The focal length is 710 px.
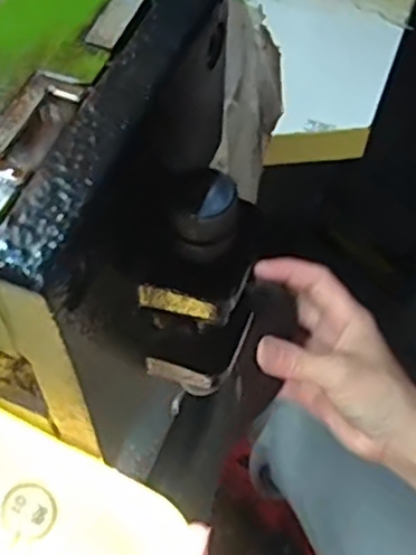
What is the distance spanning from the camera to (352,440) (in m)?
0.462

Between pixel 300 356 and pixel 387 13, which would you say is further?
pixel 387 13

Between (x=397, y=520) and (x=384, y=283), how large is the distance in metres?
0.993

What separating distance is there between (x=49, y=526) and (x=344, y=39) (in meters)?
0.622

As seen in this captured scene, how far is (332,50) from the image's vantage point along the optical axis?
69.5 cm

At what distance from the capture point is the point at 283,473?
2.203 feet

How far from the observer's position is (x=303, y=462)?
648mm

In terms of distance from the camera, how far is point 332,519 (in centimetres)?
61.3

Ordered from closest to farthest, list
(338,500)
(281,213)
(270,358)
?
(270,358) → (338,500) → (281,213)

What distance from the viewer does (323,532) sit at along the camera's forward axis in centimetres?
61.8

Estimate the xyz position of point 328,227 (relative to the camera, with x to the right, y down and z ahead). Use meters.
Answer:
(0.254, -0.107, 1.533)

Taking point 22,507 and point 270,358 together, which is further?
point 270,358

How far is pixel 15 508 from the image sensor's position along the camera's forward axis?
147 millimetres

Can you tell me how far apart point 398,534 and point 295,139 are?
1.053 ft

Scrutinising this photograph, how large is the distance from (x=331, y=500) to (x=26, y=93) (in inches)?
22.27

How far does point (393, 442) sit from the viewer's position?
1.476 ft

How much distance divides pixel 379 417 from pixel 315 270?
0.336 ft

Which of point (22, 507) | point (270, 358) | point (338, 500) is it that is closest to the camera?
point (22, 507)

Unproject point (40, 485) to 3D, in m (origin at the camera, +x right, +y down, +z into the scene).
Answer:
(-0.035, 0.044, 0.151)

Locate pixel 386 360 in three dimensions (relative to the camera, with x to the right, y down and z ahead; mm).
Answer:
(109, 51, 448)

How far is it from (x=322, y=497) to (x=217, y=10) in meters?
0.552

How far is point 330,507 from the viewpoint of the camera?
2.022ft

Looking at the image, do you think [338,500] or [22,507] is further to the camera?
[338,500]
